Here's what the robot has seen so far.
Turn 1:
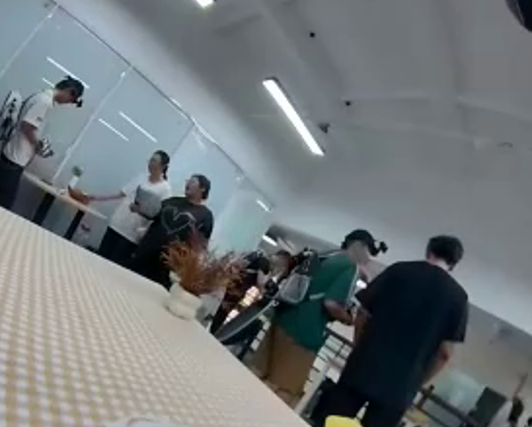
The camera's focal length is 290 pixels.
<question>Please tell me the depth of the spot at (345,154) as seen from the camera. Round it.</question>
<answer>5.0m</answer>
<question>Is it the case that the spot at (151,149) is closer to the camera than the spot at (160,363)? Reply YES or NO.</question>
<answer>NO</answer>
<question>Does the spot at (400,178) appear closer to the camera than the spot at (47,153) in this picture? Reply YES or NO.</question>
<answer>NO</answer>
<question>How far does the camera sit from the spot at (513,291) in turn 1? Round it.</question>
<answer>2.7m</answer>
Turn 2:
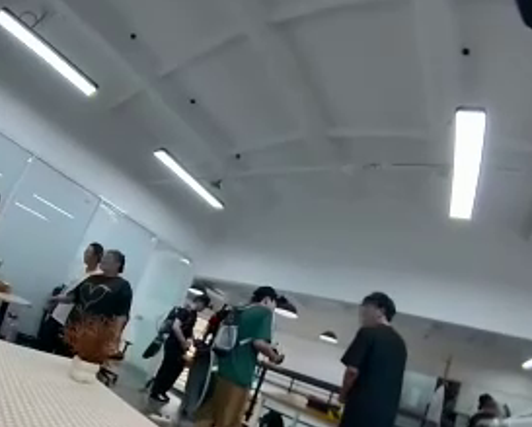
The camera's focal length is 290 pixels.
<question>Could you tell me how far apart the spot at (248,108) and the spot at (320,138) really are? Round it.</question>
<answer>1.0m</answer>
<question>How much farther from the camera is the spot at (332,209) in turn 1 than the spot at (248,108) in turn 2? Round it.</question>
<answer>1.0m</answer>
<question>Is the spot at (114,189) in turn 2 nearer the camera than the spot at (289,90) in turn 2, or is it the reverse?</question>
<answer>the spot at (289,90) in turn 2</answer>
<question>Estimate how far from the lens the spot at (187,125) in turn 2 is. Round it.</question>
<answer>3.9m</answer>
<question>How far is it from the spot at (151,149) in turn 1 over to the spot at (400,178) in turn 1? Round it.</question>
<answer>3.5m</answer>
